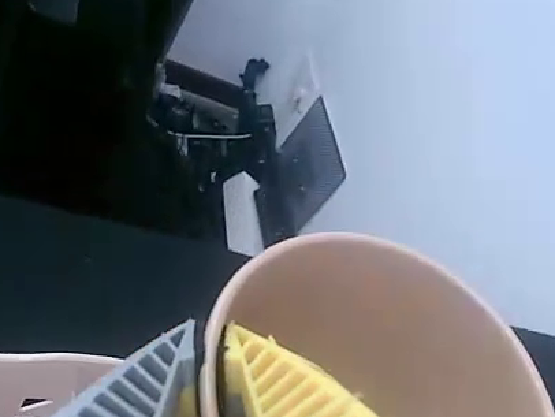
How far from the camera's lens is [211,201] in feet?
4.162

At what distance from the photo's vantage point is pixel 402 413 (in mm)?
172

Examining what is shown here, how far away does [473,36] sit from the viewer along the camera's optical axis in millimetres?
1036

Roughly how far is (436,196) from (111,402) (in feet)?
3.189

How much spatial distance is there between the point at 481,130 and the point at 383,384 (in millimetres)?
865

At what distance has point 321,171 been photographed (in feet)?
4.353

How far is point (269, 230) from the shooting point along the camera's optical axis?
51.39 inches

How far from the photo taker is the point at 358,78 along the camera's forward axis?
1283mm

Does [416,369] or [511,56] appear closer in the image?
[416,369]

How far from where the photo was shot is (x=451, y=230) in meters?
0.980

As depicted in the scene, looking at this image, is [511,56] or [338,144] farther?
[338,144]

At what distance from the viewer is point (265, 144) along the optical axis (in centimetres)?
150.6

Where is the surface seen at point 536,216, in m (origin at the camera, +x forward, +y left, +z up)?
(0.859, -0.355, -0.012)

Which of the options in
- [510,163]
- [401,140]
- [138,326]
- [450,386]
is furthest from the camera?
[401,140]

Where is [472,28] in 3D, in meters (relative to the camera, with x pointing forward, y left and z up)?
(1.043, -0.320, 0.296)

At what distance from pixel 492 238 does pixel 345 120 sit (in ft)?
1.554

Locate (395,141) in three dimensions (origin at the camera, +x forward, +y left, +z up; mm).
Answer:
(1140, -215, 122)

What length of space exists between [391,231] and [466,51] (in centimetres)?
32.4

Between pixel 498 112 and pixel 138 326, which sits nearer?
pixel 138 326

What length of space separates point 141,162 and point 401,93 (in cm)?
49.0

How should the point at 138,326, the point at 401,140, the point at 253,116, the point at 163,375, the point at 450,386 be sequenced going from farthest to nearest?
the point at 253,116, the point at 401,140, the point at 138,326, the point at 450,386, the point at 163,375

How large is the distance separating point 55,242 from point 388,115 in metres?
0.852

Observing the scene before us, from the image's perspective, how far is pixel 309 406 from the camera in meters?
0.101
